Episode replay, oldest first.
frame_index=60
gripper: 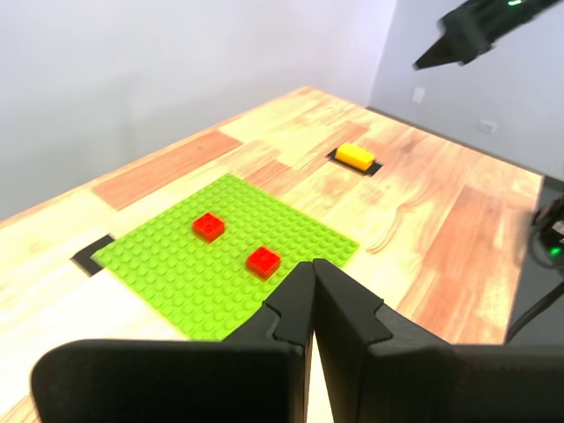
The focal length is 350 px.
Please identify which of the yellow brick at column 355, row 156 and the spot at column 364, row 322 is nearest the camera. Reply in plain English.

The spot at column 364, row 322, by the look of it.

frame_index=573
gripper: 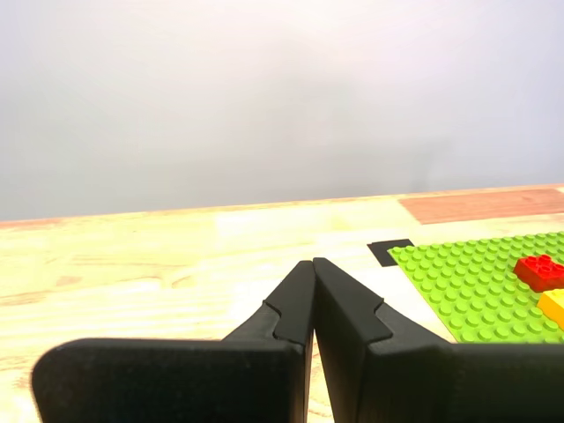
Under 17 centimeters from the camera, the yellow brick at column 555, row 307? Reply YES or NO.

NO.

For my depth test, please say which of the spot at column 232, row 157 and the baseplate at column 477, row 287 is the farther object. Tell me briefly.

Looks like the spot at column 232, row 157.

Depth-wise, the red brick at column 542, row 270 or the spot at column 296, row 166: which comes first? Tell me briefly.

The red brick at column 542, row 270, I think.

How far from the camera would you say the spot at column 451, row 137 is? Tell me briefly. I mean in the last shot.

Looks like 109.0 centimeters.

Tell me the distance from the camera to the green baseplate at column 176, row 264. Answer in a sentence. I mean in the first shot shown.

It's roughly 43.6 centimeters from the lens.

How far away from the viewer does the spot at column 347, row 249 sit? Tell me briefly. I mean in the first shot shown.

Roughly 48.3 centimeters from the viewpoint.

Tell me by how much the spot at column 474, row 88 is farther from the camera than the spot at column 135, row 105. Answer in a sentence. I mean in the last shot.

I'd say 13.6 centimeters.

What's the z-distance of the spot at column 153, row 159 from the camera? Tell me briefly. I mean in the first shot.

About 61.0 centimeters from the camera.

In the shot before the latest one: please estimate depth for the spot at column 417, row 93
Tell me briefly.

256.2 centimeters, roughly.

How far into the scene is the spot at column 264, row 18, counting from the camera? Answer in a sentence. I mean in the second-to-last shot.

Its depth is about 143.3 centimeters.

